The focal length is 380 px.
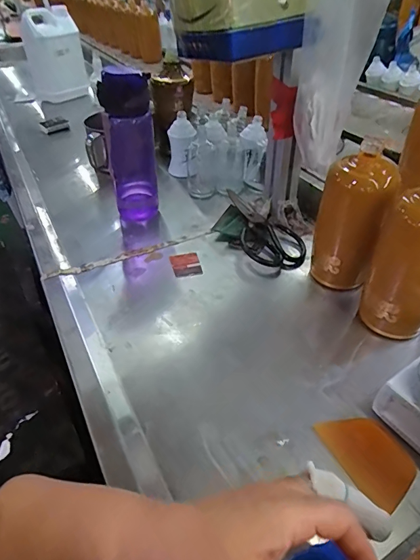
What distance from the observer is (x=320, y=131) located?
442 mm

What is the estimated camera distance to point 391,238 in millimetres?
400

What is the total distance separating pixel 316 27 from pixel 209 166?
1.035 feet

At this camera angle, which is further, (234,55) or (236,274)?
(236,274)

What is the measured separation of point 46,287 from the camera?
49.5 cm

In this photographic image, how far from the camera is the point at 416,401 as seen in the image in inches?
13.08

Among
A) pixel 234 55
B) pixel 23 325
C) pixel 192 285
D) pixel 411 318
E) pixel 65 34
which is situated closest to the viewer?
pixel 234 55

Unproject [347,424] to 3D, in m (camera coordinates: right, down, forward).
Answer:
(0.131, 0.137, 0.361)

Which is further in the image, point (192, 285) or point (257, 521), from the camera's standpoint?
point (192, 285)

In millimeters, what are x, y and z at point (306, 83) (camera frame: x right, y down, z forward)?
(111, -226, 435)

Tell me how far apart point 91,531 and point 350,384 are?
0.286 meters

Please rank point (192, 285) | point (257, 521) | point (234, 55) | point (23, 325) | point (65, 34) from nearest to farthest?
point (257, 521) < point (234, 55) < point (192, 285) < point (23, 325) < point (65, 34)

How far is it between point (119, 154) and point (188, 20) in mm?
230

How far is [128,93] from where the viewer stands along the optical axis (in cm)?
49.3

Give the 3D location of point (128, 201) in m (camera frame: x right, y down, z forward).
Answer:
(-0.136, -0.131, 0.630)

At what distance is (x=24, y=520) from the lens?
0.715 ft

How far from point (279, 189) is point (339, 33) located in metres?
0.236

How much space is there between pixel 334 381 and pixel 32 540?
30.1 centimetres

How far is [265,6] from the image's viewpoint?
37.8 centimetres

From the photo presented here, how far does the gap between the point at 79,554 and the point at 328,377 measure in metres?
0.282

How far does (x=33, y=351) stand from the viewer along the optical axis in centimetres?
63.7

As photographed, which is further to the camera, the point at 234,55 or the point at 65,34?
the point at 65,34

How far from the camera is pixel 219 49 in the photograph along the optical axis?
1.314ft
